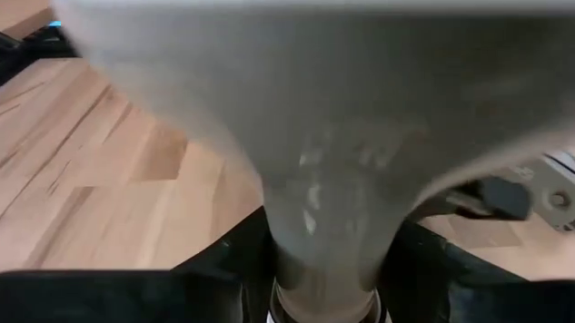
Seen from the camera, the point at column 267, row 231 lies at a depth of 8.0 centimetres.
Seen from the camera, the point at column 293, row 274 lies at a depth of 7.7 centimetres.
Seen from the camera, the point at column 536, row 174 lies at a depth of 23.5 centimetres.
